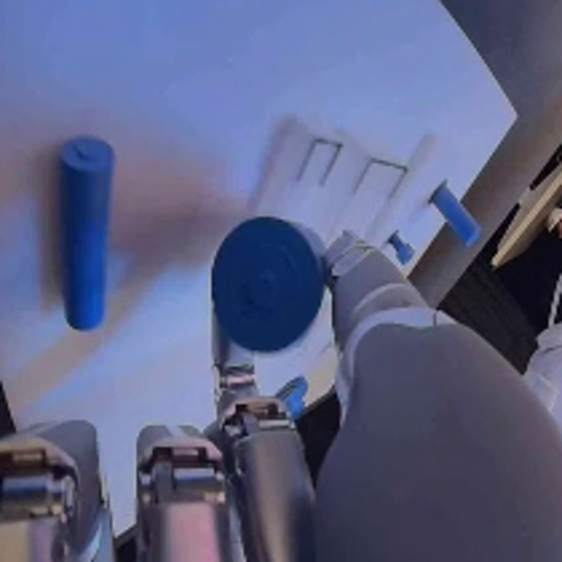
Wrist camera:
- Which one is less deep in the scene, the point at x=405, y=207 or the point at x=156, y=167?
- The point at x=156, y=167.
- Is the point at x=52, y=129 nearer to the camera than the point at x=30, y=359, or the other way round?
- The point at x=52, y=129.
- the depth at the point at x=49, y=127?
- 3.3 inches.
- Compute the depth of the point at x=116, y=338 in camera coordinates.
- 5.9 inches.
